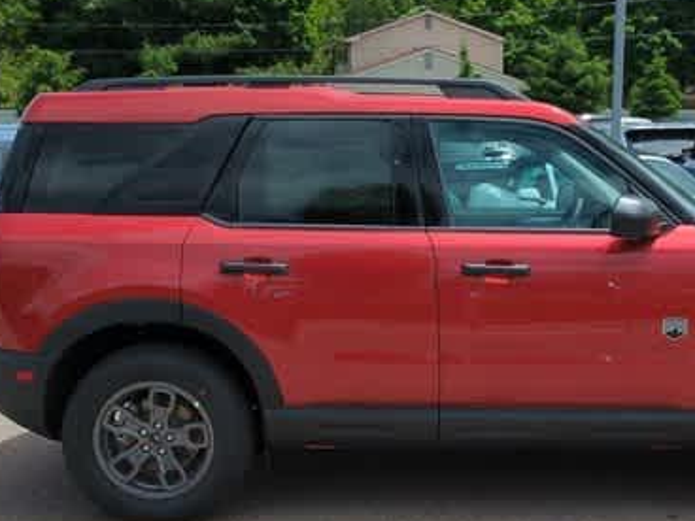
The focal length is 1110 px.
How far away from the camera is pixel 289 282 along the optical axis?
479cm

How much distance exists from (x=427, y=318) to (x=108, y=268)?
1394 millimetres

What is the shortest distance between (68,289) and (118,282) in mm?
224

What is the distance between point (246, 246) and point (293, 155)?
0.47 meters

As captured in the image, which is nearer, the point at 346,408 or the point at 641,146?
the point at 346,408

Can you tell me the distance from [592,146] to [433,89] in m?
0.82

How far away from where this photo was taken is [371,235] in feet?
15.8

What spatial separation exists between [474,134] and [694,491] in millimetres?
2059

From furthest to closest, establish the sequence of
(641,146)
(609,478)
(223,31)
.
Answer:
(223,31), (641,146), (609,478)

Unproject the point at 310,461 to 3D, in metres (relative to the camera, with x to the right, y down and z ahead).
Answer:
(-0.20, 1.09, 5.98)

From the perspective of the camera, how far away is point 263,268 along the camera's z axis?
15.7 ft

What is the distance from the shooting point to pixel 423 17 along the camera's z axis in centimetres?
6035

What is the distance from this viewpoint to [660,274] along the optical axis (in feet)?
15.2

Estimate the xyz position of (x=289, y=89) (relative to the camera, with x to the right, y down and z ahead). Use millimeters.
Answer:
(-256, -766, 5096)

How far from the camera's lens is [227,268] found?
4.82 m

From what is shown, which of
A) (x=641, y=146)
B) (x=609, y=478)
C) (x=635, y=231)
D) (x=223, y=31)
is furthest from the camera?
(x=223, y=31)

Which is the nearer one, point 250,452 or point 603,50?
point 250,452

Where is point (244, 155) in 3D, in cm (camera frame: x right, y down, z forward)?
(-45, -46, 497)

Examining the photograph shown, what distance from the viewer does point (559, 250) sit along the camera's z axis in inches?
184

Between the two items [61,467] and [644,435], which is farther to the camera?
[61,467]

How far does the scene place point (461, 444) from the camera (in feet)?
15.8

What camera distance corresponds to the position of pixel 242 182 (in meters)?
4.96

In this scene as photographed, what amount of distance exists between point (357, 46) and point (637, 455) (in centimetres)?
5880
